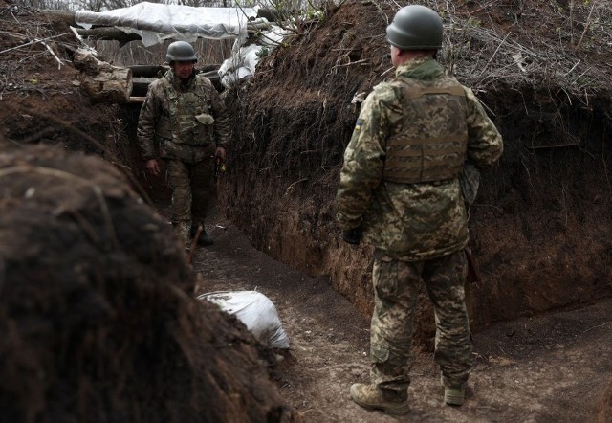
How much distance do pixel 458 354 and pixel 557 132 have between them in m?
2.26

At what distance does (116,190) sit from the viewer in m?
2.19

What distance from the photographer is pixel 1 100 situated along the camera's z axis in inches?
224

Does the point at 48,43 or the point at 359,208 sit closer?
the point at 359,208

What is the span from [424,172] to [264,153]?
11.5ft

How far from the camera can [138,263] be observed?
7.09 feet

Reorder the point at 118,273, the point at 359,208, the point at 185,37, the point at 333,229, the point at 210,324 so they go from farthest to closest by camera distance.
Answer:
the point at 185,37 → the point at 333,229 → the point at 359,208 → the point at 210,324 → the point at 118,273

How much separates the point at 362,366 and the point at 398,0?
342cm

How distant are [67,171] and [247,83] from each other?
5.71 m

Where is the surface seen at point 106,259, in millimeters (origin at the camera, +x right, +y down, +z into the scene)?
(-600, 145, 2039)

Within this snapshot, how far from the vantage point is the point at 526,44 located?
5930 millimetres

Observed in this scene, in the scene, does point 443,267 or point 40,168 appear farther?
point 443,267

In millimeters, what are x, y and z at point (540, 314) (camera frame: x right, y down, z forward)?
(1839, 805, 5309)

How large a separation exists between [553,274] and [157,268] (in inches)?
155

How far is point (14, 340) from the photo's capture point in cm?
178

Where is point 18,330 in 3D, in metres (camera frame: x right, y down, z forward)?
(-0.76, 0.32, 1.80)

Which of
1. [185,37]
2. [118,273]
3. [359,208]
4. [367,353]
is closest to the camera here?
[118,273]

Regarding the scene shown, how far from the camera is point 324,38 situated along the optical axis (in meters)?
6.38

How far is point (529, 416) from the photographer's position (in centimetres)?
408

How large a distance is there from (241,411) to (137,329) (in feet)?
2.64

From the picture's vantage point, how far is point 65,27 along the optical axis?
7250mm

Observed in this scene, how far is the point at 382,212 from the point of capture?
3930 mm

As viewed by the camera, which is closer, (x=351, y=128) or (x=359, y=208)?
(x=359, y=208)
